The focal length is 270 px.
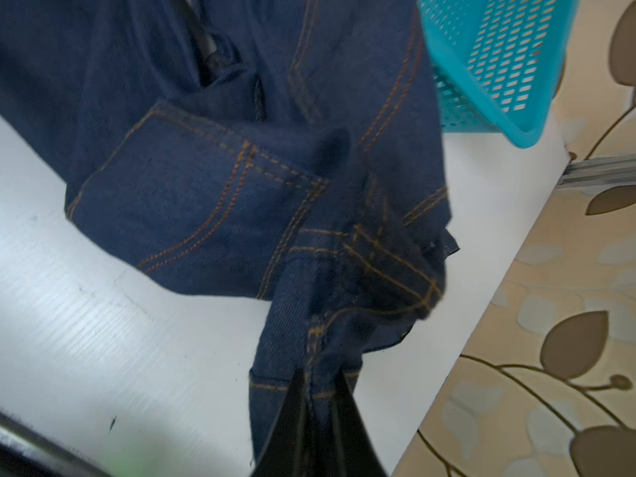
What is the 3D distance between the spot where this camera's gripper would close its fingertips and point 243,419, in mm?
188

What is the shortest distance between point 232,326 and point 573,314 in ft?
1.486

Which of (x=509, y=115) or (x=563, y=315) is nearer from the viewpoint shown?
(x=509, y=115)

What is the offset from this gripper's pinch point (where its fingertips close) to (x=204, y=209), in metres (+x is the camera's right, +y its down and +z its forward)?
(-0.053, -0.061, 0.033)

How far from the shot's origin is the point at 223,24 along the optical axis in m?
0.192

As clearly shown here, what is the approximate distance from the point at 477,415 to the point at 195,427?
13.96 inches

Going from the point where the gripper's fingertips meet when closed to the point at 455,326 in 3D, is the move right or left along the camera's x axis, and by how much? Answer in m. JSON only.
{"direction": "right", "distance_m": 0.186}

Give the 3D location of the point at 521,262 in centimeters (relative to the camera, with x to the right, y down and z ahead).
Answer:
(36.6, 4.0, 48.7)

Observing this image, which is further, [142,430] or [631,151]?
[631,151]

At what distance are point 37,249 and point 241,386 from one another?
176 mm

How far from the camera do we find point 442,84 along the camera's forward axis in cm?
22.4

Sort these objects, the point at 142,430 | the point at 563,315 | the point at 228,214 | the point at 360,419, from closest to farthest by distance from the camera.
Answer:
the point at 360,419 → the point at 228,214 → the point at 142,430 → the point at 563,315

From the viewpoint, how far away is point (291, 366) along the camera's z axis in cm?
8.8

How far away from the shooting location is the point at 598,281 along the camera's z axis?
386 mm

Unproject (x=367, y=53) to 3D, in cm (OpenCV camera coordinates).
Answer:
(2.5, -8.6, 13.1)

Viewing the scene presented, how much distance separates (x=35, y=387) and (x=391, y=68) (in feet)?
0.930

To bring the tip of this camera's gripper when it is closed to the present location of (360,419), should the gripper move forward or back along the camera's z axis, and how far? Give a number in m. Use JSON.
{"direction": "back", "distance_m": 0.025}

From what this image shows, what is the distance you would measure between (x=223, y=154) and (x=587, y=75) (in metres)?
0.596

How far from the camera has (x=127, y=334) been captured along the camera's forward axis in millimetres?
197

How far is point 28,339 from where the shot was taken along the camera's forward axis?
17.3 centimetres

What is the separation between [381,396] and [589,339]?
275 mm

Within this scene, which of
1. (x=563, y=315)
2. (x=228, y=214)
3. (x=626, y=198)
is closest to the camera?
(x=228, y=214)

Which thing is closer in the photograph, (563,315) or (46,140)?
(46,140)

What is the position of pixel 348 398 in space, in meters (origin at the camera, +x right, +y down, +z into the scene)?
(0.009, 0.043, 0.077)

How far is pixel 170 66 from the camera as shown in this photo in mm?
175

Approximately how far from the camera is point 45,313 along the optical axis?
0.579ft

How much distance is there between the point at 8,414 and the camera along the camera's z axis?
0.171 meters
